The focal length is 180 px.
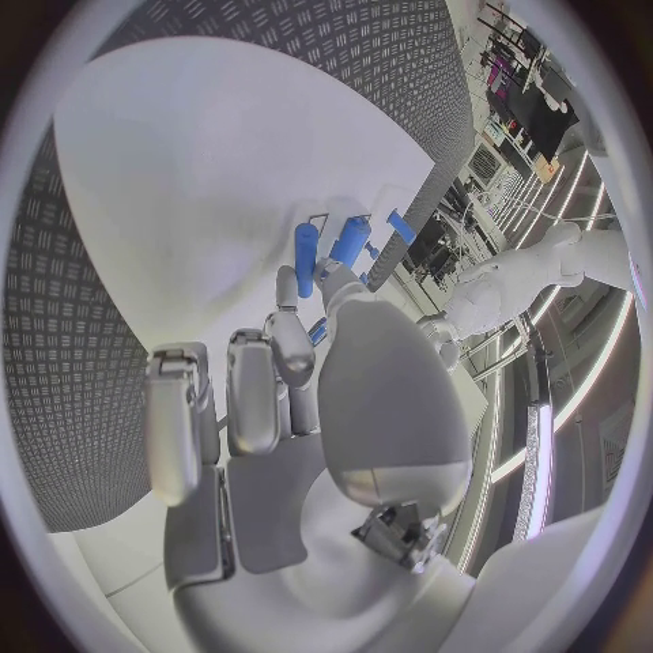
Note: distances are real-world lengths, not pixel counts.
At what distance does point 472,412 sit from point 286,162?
4.781 feet

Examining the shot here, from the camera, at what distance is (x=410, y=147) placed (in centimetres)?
15.0

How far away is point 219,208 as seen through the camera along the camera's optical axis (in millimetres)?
73

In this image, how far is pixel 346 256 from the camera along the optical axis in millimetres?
151

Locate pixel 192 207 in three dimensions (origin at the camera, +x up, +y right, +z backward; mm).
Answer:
(41, -55, -62)

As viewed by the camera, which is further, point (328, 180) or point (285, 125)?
point (328, 180)

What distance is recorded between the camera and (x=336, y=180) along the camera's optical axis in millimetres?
117

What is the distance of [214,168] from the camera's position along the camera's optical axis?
0.192ft

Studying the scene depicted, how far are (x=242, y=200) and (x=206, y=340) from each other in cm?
9.4

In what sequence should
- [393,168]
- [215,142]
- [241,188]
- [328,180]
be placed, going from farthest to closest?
1. [393,168]
2. [328,180]
3. [241,188]
4. [215,142]

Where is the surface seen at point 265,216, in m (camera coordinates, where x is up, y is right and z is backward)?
(0.051, -0.032, -0.098)

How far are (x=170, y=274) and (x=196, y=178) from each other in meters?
0.040

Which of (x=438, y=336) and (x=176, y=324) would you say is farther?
(x=438, y=336)

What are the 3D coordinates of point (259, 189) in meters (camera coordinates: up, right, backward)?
(0.056, -0.031, -0.082)

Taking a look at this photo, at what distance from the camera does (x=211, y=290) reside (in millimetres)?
103

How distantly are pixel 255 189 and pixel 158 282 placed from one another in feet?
0.201

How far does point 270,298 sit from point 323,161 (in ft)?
0.337

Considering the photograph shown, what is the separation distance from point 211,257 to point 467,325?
0.411 metres

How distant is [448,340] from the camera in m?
0.319

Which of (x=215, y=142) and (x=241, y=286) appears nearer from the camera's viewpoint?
(x=215, y=142)

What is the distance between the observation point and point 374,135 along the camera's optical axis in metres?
0.107

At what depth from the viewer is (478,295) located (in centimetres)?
28.3

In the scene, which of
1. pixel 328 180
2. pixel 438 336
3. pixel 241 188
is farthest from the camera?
pixel 438 336
